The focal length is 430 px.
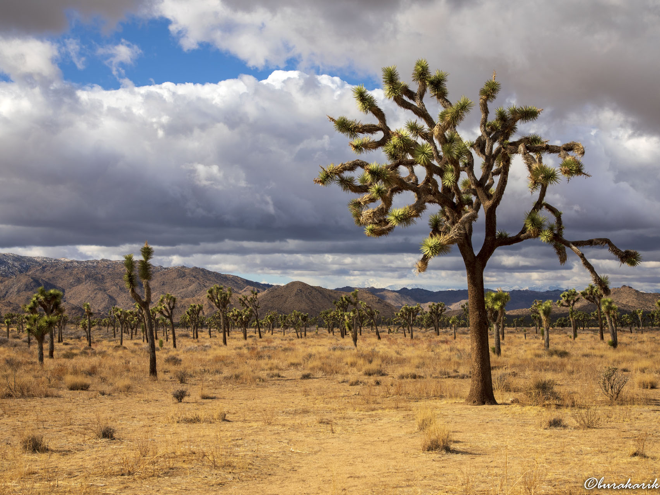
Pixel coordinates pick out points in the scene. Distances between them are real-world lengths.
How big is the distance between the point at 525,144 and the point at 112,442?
14.1 m

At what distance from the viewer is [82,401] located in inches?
634

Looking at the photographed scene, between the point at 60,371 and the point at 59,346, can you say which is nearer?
the point at 60,371

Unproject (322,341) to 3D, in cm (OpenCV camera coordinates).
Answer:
(-95, 1211, 5534)

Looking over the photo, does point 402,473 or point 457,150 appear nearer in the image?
point 402,473

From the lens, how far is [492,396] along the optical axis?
13621 millimetres

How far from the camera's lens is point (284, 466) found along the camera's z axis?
7.88 m

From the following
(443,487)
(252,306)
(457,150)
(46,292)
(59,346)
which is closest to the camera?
(443,487)

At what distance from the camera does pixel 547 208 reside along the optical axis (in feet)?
45.2

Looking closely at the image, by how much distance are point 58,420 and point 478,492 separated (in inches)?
481

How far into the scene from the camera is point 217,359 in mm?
30824

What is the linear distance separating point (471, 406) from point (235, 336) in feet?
215

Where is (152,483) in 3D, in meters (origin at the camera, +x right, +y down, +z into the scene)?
(-2.84, 3.75, 6.80)

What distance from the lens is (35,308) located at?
1390 inches

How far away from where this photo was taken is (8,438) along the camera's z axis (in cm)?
1026

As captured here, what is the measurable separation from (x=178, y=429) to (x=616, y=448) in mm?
9819

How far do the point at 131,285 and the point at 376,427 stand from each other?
17689 mm

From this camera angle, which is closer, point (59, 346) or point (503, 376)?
point (503, 376)

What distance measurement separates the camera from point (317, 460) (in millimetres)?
8365

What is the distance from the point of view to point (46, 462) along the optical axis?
26.4 feet

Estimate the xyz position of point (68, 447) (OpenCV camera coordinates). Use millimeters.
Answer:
(-5767, 4407, 9371)

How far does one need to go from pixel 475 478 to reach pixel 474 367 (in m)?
7.51

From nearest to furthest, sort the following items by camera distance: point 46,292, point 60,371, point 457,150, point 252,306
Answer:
point 457,150 < point 60,371 < point 46,292 < point 252,306
